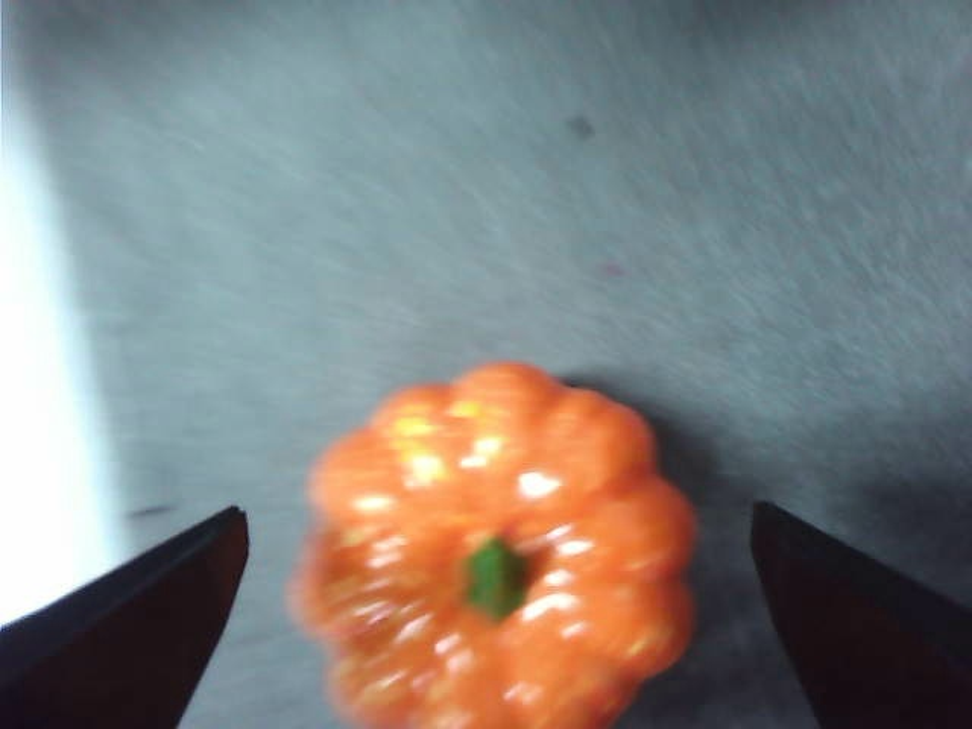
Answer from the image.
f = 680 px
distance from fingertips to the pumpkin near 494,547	7 mm.
